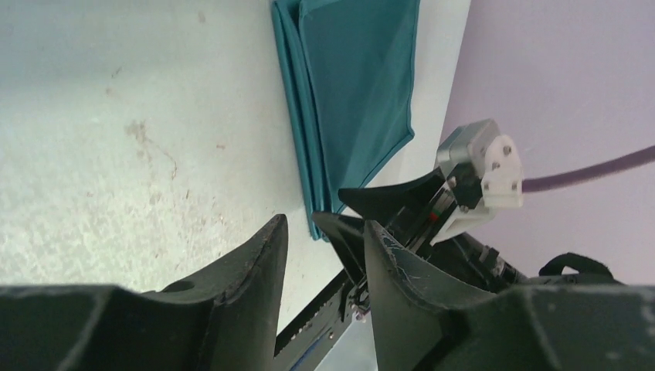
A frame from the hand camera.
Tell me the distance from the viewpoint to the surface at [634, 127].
about 54.7 cm

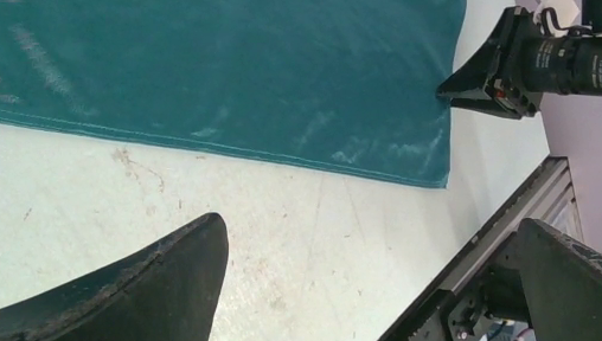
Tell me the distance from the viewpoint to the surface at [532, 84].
about 49.0 cm

